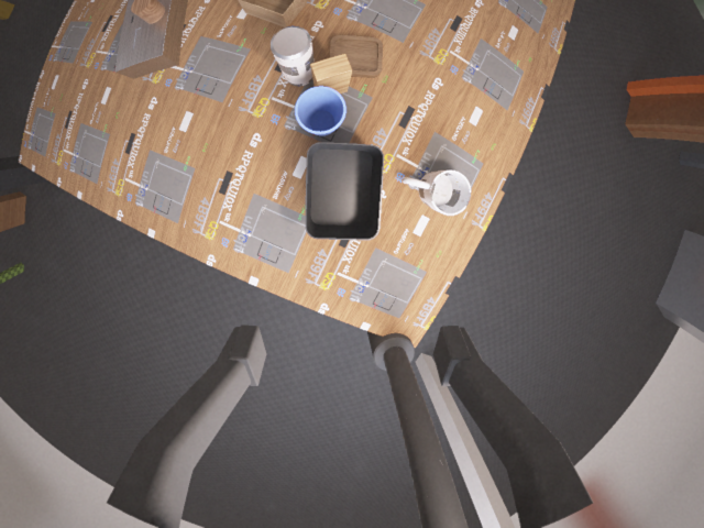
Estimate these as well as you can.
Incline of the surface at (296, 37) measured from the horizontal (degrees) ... 0
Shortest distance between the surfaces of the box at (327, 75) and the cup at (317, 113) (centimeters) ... 0.6
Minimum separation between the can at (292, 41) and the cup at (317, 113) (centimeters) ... 4.0
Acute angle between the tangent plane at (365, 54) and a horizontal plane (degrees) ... 0
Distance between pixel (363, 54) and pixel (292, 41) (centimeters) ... 16.8
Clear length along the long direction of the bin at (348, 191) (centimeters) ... 13.1
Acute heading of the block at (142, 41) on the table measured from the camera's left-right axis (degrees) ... 90
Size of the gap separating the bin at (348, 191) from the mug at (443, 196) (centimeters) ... 4.3
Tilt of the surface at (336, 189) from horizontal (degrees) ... 0
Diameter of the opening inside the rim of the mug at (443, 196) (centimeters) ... 6.7
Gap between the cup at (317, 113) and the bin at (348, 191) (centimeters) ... 1.1
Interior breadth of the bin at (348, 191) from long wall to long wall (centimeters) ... 10.1
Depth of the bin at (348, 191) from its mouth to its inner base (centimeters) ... 9.9
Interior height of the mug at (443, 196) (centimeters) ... 6.6
